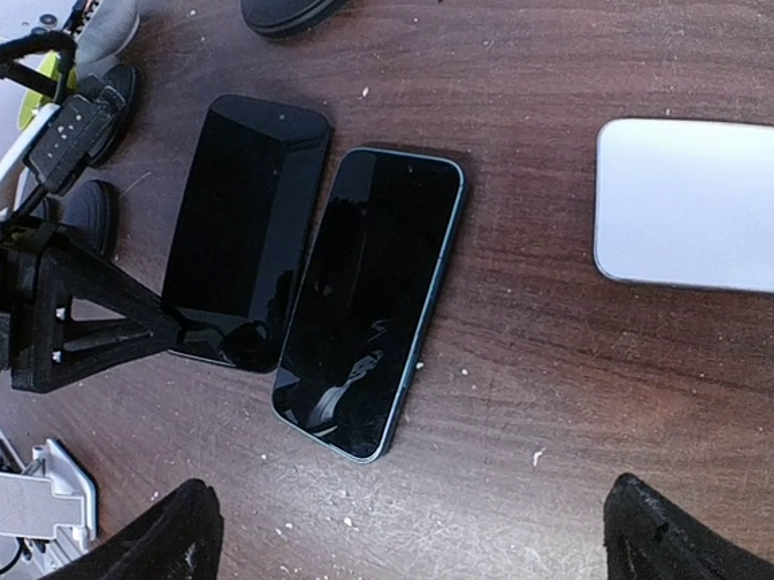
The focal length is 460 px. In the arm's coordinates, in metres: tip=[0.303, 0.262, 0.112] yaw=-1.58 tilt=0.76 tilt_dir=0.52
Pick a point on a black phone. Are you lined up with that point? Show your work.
Black phone: at (374, 273)
Where the gripper would land if it went straight down: (512, 442)
Error right in the image ≈ -0.059 m
Error up in the image ≈ 0.078 m
Image right, in the arm's axes = (cos(yaw), sin(yaw)) = (cos(-1.58), sin(-1.58)) = (-0.009, -1.000)
Image up, in the arm's axes = (-sin(yaw), cos(yaw)) = (1.000, -0.009)
Move = error right · image right + error up · image up = -0.059 · (-0.009, -1.000) + 0.078 · (1.000, -0.009) = (0.079, 0.058) m
Goal = tip + move = (0.303, 0.262) + (0.079, 0.058) = (0.382, 0.320) m
Distance to move = √(0.079² + 0.058²) = 0.098 m
Lined up (within 0.02 m)? 0.098 ≥ 0.02, so no
